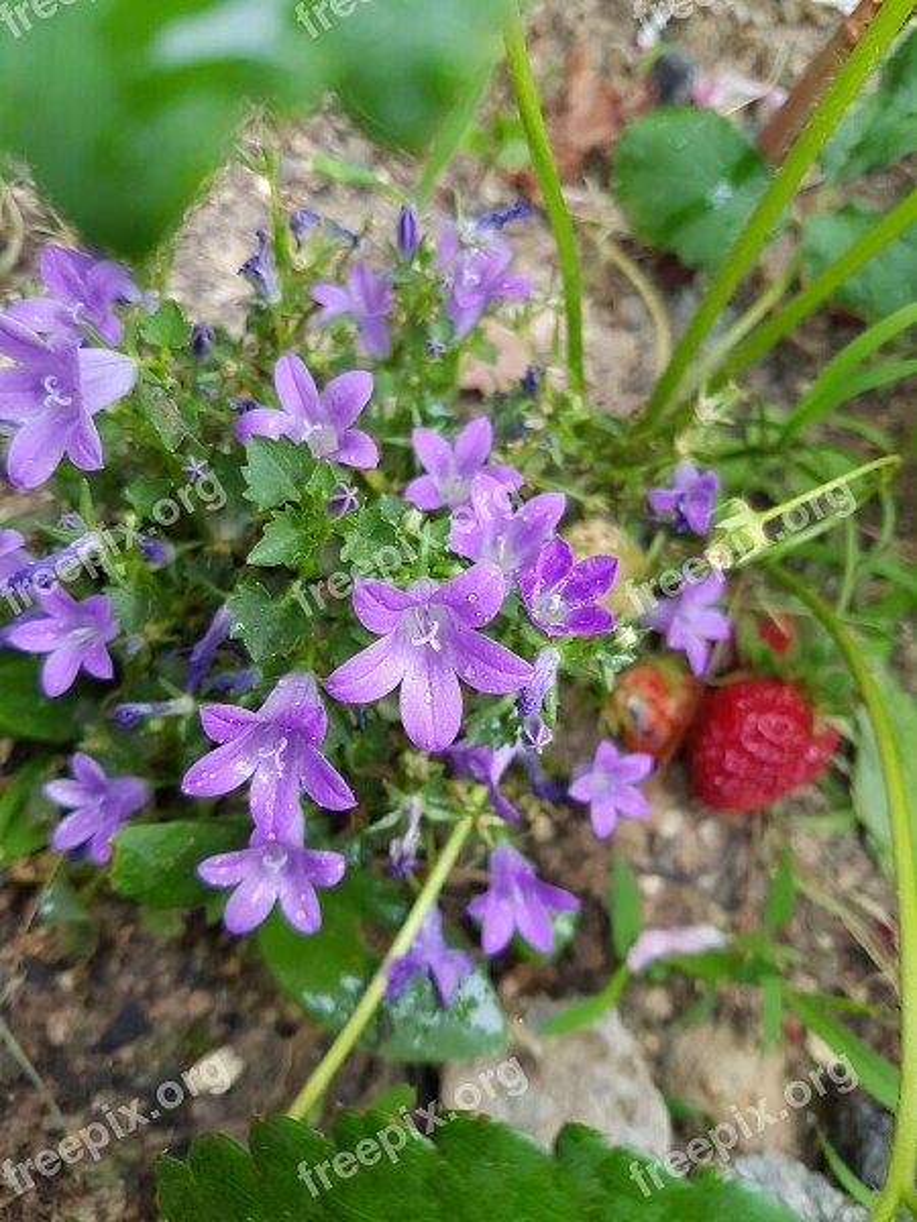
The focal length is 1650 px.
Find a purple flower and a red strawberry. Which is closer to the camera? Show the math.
Purple flower: pixel (430, 652), depth ≈ 22.7 cm
Red strawberry: pixel (754, 744), depth ≈ 32.5 cm
Compare the depths: 22.7 < 32.5
Answer: purple flower
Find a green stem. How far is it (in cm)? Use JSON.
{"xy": [380, 978], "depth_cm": 28.4}
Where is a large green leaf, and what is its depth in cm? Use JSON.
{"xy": [441, 1178], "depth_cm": 23.2}
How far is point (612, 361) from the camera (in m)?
0.385
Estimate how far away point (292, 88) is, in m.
0.171
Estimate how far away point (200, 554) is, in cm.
28.0
